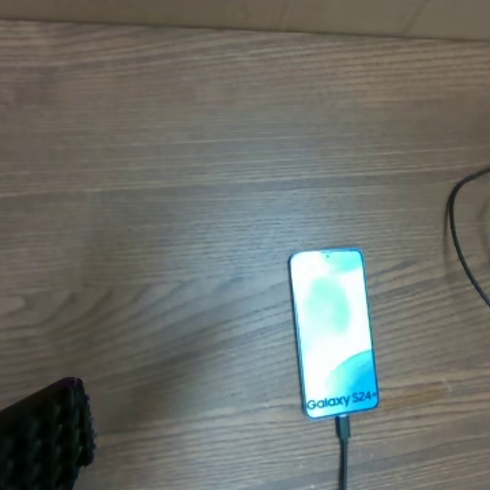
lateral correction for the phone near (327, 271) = right
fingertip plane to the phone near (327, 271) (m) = 0.31
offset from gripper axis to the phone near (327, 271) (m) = right 0.02; down 0.14
